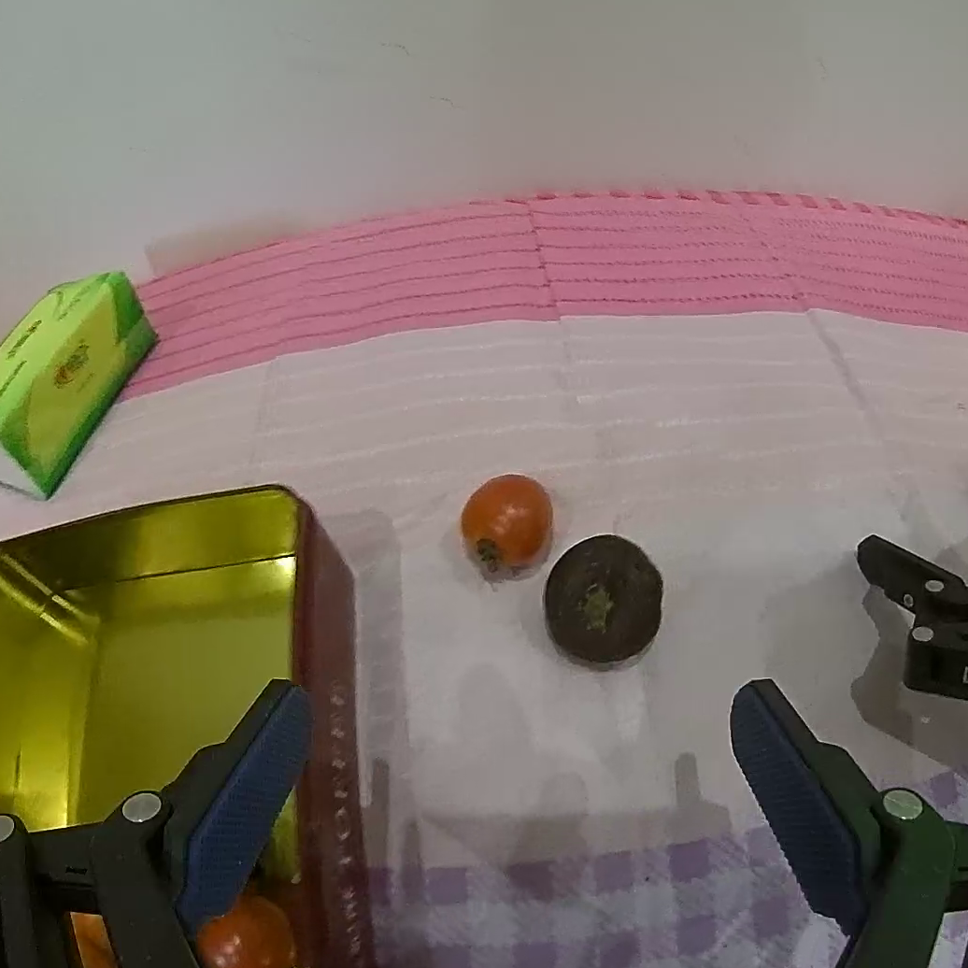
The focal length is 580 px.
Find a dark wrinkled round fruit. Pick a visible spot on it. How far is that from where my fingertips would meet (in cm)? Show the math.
Where the fingertips would meet: pixel (520, 679), depth ≈ 13.1 cm
Dark wrinkled round fruit: pixel (605, 590), depth ≈ 17.6 cm
Ahead = object depth - fingertip depth = 17.6 - 13.1 = 4.5 cm
Right of the fingertips ≈ 2.6 cm
Down from the fingertips ≈ -1.6 cm
Distance = √(ahead² + right² + down²) = √(4.5² + 2.6² + (-1.6)²) = 5.4 cm
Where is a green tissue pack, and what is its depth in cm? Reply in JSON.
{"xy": [49, 413], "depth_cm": 23.8}
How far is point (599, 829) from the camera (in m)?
0.160
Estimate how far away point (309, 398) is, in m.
0.268
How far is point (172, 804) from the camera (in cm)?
6.7
